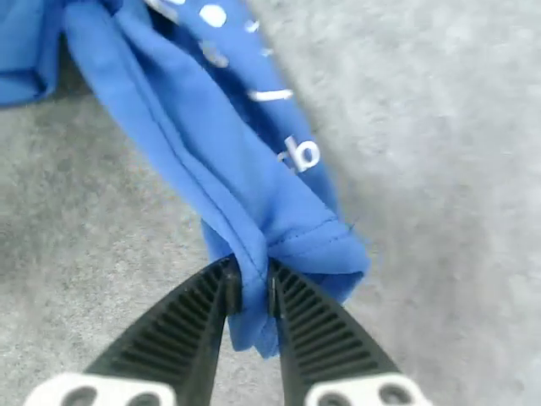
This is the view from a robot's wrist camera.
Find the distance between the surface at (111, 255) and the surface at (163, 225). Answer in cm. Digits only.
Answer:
3.5
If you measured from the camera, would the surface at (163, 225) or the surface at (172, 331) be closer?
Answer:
surface at (172, 331)
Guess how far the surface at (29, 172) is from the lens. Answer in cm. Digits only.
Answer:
20.9
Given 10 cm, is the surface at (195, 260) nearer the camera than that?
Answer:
No.
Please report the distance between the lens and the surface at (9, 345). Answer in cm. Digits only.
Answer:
22.5
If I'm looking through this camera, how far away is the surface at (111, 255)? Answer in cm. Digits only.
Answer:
22.4
